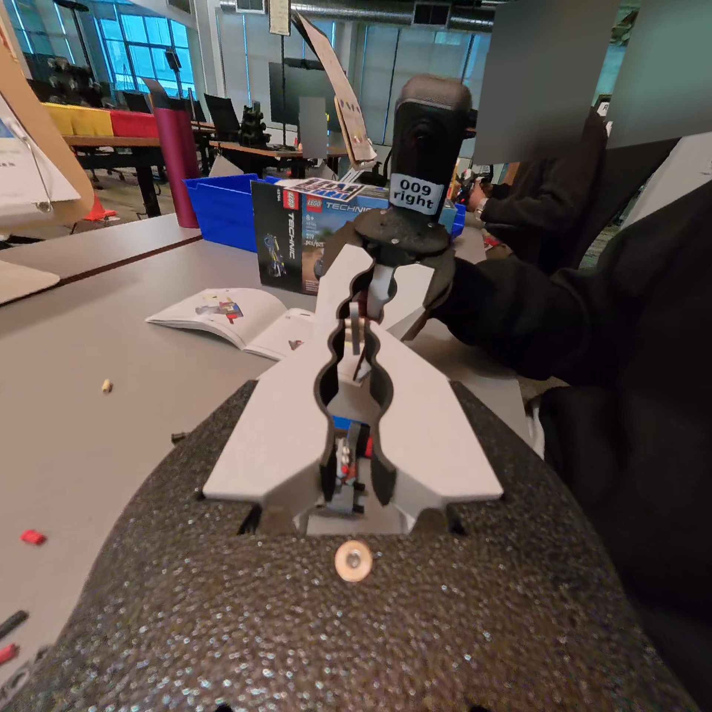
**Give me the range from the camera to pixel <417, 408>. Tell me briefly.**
The distance between the lens and pixel <417, 408> is 8.6cm.

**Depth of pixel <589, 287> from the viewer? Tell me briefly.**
Pixel <589, 287> sits 32.3cm from the camera.

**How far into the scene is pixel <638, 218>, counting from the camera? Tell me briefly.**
In camera coordinates, pixel <638, 218> has a depth of 300.1cm.

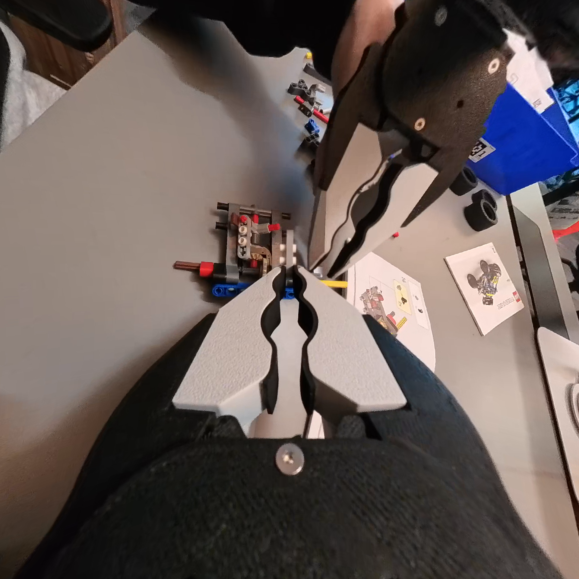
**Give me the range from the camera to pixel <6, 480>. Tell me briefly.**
The distance between the lens and pixel <6, 480> is 10.4cm.

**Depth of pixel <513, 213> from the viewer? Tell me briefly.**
Pixel <513, 213> sits 46.5cm from the camera.

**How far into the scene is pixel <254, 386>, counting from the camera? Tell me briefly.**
In camera coordinates, pixel <254, 386> has a depth of 6.8cm.

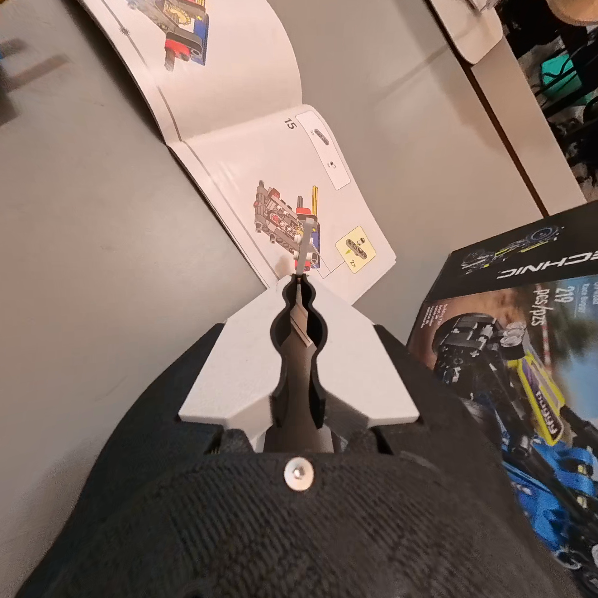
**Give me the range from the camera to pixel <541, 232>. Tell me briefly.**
The distance between the lens and pixel <541, 232> is 16.6cm.

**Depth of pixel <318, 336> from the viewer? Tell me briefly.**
Pixel <318, 336> sits 10.1cm from the camera.

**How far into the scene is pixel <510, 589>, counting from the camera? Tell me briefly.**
In camera coordinates, pixel <510, 589> has a depth of 3.7cm.

